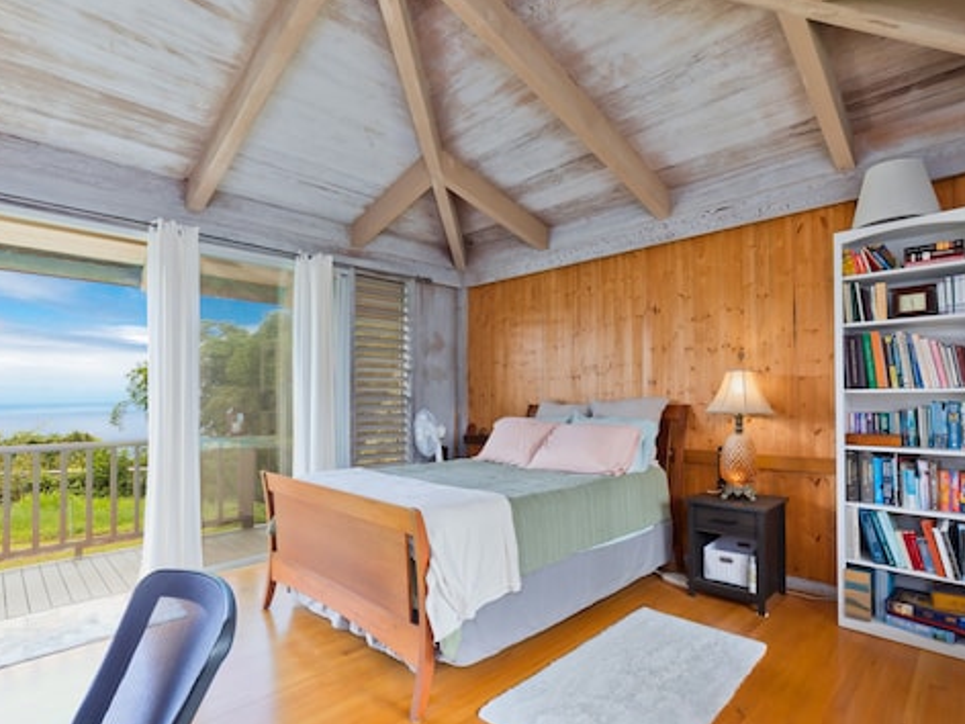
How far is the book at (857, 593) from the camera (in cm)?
272.7
